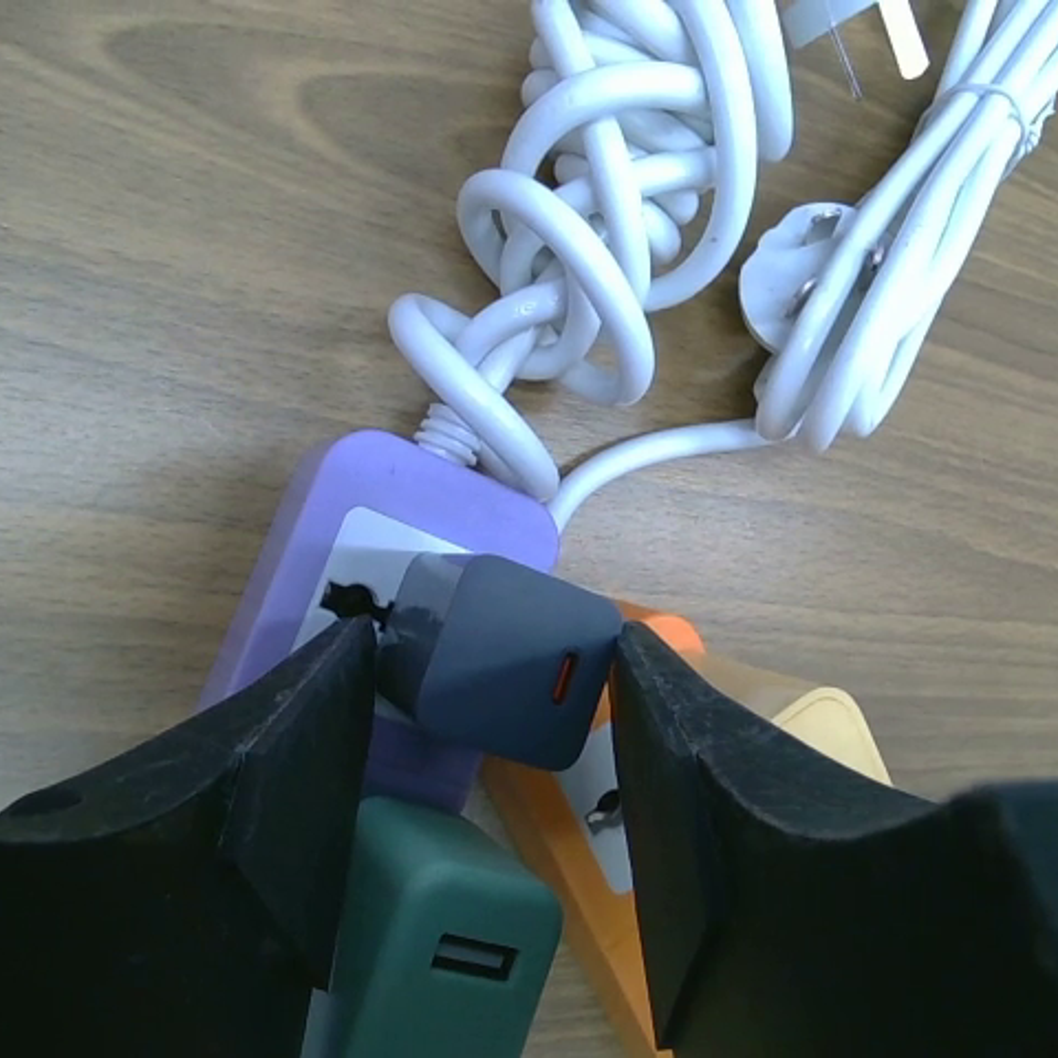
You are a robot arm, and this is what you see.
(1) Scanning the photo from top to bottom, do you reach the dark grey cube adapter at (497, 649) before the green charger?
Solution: Yes
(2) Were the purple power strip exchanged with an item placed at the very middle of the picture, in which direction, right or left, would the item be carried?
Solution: Left
